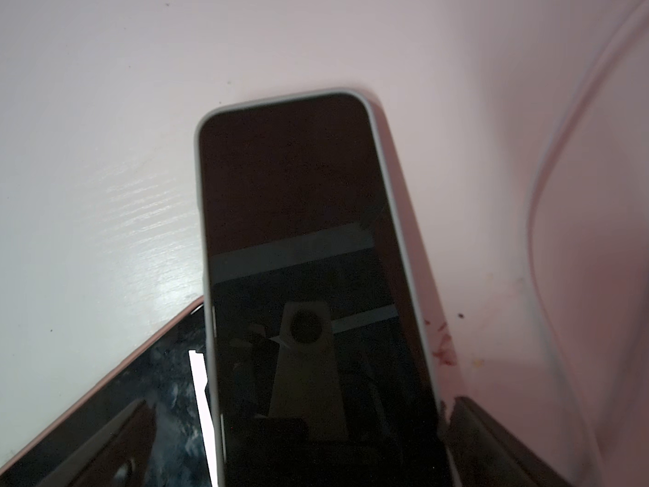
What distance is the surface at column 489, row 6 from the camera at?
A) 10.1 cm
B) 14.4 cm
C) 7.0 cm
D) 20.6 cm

B

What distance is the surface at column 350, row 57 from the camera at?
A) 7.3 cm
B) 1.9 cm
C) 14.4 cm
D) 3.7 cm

C

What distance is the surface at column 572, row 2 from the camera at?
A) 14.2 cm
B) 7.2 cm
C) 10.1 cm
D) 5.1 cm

A

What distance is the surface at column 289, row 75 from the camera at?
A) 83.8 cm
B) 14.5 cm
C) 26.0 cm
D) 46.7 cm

B

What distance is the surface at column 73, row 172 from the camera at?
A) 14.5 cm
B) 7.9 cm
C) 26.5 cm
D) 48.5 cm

A

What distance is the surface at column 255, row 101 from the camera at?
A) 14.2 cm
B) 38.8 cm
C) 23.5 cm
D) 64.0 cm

A

